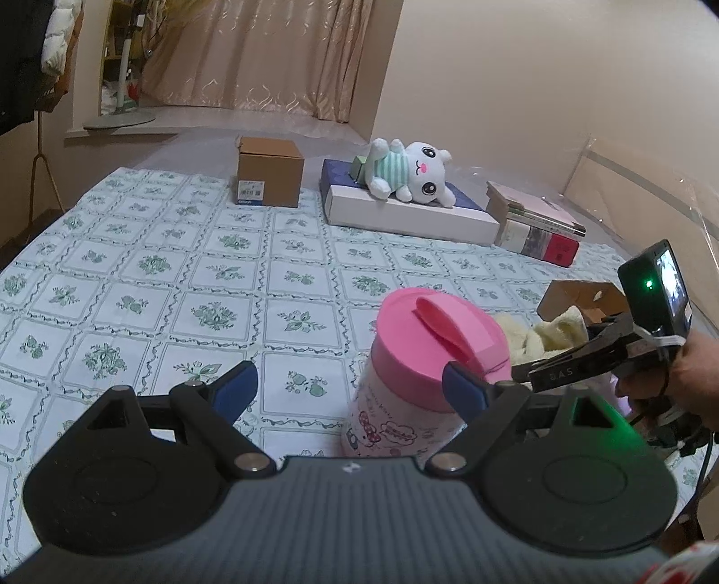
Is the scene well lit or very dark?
Well lit
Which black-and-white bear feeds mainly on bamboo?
The giant panda
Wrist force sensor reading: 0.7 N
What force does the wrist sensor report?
0.7 N
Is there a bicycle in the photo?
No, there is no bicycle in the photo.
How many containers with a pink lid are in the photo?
There is one container with a pink lid.
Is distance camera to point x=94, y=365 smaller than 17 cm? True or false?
false
